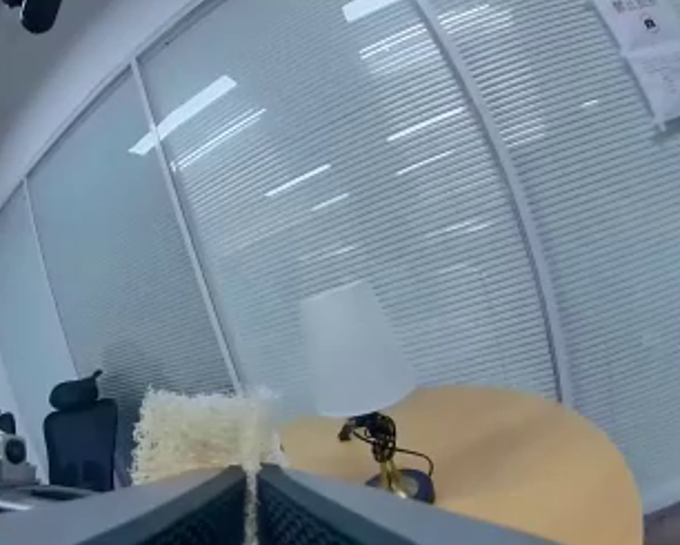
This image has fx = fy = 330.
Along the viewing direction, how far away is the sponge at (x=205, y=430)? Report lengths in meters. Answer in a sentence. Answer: The camera is separated from the sponge at (x=205, y=430) by 0.106 meters.
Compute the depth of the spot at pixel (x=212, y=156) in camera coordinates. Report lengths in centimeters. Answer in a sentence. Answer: Seen from the camera, the spot at pixel (x=212, y=156) lies at a depth of 117.8 centimeters.
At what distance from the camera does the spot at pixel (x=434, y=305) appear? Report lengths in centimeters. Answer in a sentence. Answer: In this image, the depth of the spot at pixel (x=434, y=305) is roughly 103.8 centimeters.
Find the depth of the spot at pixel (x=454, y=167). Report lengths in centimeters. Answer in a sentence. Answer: The range from the camera to the spot at pixel (x=454, y=167) is 99.7 centimeters.
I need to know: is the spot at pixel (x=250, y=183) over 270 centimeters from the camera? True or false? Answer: false
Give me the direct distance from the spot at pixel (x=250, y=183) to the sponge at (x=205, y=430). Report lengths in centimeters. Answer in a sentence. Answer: The spot at pixel (x=250, y=183) and the sponge at (x=205, y=430) are 114.4 centimeters apart.
